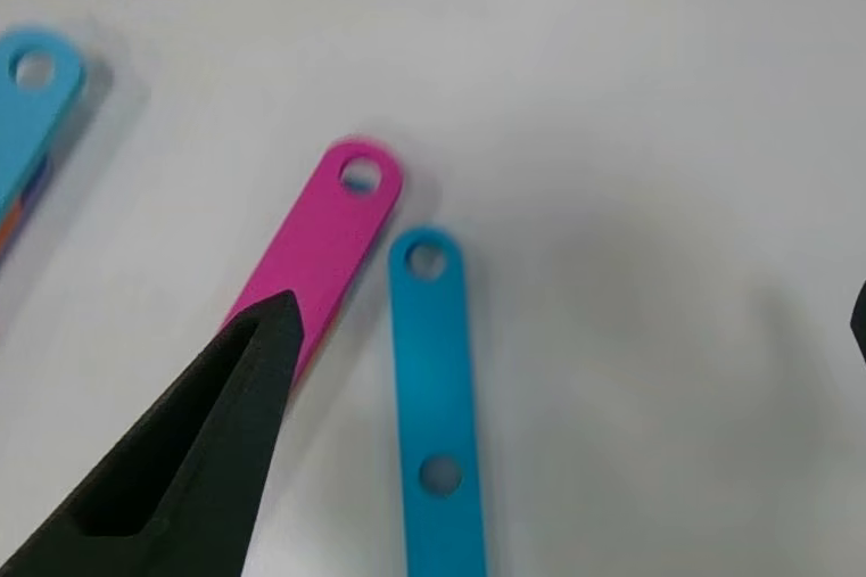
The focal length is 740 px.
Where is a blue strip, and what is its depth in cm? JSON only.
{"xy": [436, 411], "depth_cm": 16.9}
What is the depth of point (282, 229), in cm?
16.6
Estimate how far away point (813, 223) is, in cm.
20.0
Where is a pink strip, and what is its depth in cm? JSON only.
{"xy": [332, 229], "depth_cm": 16.8}
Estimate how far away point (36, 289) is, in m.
0.166
